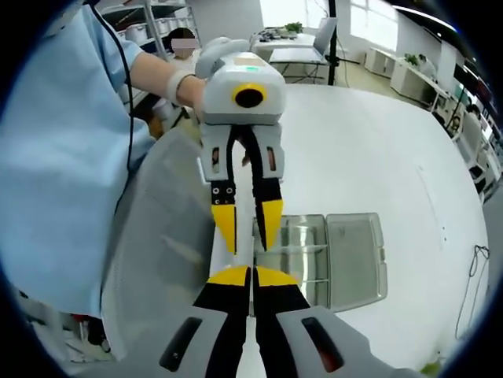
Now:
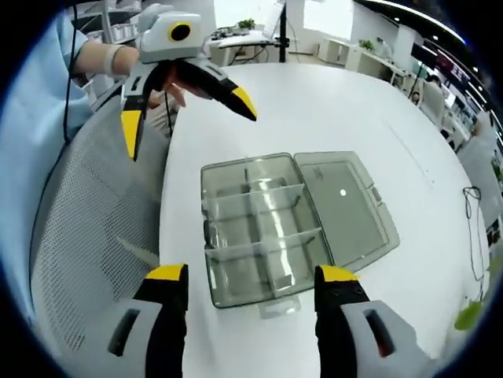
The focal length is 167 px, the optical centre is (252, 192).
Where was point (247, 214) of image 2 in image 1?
[282, 253]
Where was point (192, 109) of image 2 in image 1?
hidden
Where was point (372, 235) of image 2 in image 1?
[369, 285]
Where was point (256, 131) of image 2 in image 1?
[300, 177]
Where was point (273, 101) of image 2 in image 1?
[318, 142]
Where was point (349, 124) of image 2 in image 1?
[383, 173]
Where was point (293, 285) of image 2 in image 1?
hidden
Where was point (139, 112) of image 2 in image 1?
moved
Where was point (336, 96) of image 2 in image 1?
[377, 137]
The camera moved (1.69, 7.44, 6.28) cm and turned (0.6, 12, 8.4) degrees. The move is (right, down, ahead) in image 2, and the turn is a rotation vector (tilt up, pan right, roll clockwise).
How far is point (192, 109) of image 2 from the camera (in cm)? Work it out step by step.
In image 1: hidden, so can't triangulate
Depth by eye: about 36.5 cm
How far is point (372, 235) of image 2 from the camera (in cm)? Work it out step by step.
In image 1: (369, 285)
Lens distortion: too large to triangulate
Depth by eye: about 16.4 cm
